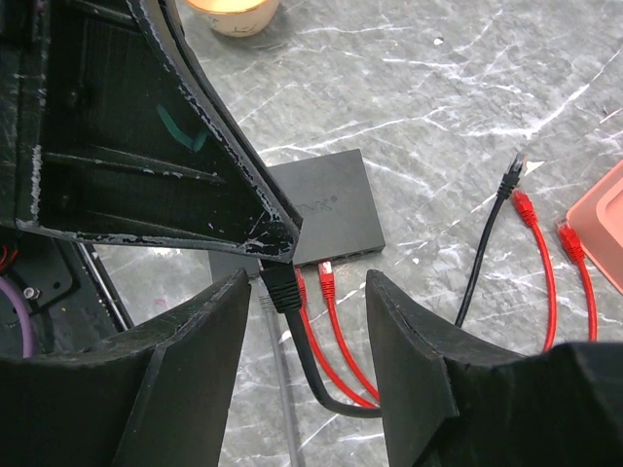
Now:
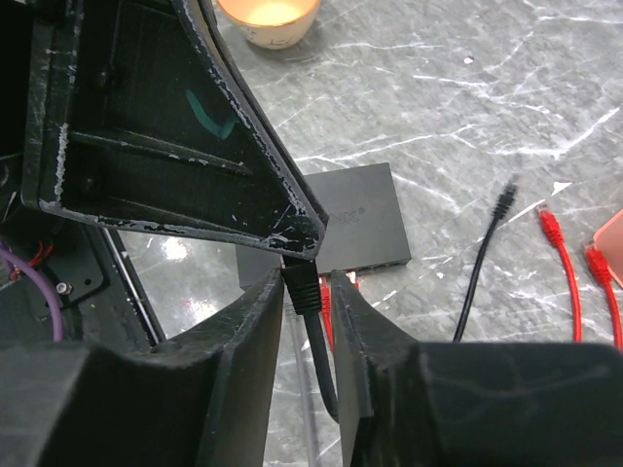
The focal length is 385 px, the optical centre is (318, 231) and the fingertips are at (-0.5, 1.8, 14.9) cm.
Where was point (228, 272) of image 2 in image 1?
[201, 268]
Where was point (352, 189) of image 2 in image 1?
[324, 177]
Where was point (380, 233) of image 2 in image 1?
[353, 220]
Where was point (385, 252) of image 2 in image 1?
[359, 240]
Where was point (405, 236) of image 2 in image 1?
[379, 223]
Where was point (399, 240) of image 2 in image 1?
[373, 227]
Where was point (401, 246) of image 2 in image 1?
[375, 233]
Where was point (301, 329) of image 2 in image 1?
[278, 323]
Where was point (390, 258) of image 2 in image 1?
[365, 245]
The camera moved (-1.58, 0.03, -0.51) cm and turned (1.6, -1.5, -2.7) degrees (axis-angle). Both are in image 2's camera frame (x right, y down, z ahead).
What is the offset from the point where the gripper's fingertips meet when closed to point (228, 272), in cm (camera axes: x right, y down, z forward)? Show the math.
Match in image 1: (201, 268)
Lens distortion: small
Corrected for the turn = (201, 268) rotated by (-1.6, 1.5, 2.7) degrees = (210, 273)
Shift in x = 210 - 228 = -18 px
Pixels from centre = 210 - 318 = -108 px
Depth = (focal length × move right - pixels from centre × move ahead) / shift = (385 × (-1.58) - (-108) × (-0.51)) / (-18) = (-608.3 - 55.08) / (-18) = -663.38 / (-18) = 36.9 cm
Right of the camera = (x - centre x) × depth / focal length = (228 - 318) × 36.9 / 385 = -8.6 cm
Down from the camera = (y - centre y) × depth / focal length = (272 - 231) × 36.9 / 385 = 3.9 cm
From the fingertips = (right, down, depth) - fingertips = (-8.6, 3.9, 36.9) - (-0.5, 1.8, 14.9) = (-8.1, 2.1, 22.0) cm
If I closed now, would that point be between the fingertips? no
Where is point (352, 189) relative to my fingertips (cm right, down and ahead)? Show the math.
Match in image 1: (324, 177)
Lens distortion: small
Corrected for the turn = (324, 177) rotated by (-1.6, 1.5, 2.7) degrees = (336, 188)
Shift in x = 336 - 352 = -16 px
Pixels from centre = 336 - 318 = 18 px
Depth = (focal length × move right - pixels from centre × move ahead) / shift = (385 × (-1.58) - 18 × (-0.51)) / (-16) = (-608.3 - (-9.18)) / (-16) = -599.12 / (-16) = 37.4 cm
Right of the camera = (x - centre x) × depth / focal length = (352 - 318) × 37.4 / 385 = 3.3 cm
Down from the camera = (y - centre y) × depth / focal length = (189 - 231) × 37.4 / 385 = -4.1 cm
From the fingertips = (right, down, depth) - fingertips = (3.3, -4.1, 37.4) - (-0.5, 1.8, 14.9) = (3.8, -5.9, 22.5) cm
If I closed now, would that point be between the fingertips? no
